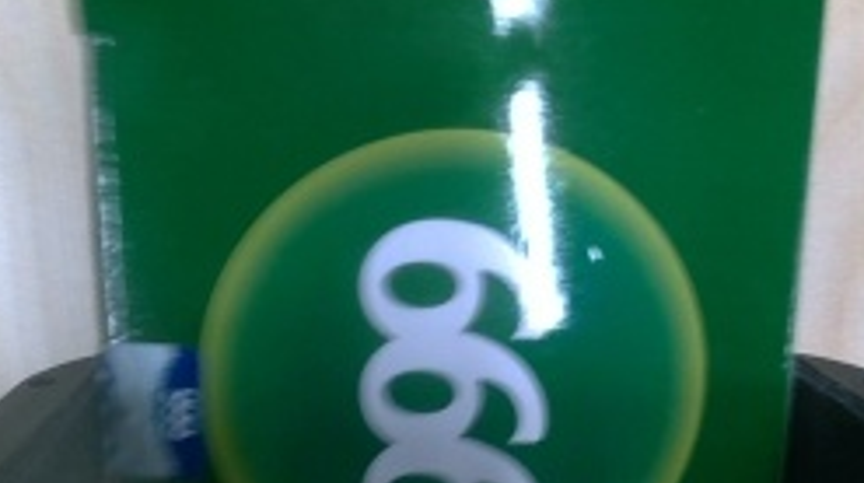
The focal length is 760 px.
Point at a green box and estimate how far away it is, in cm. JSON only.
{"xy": [449, 173], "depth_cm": 7.8}
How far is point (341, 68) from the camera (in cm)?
7.6
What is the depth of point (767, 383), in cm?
8.1
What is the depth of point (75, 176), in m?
0.154
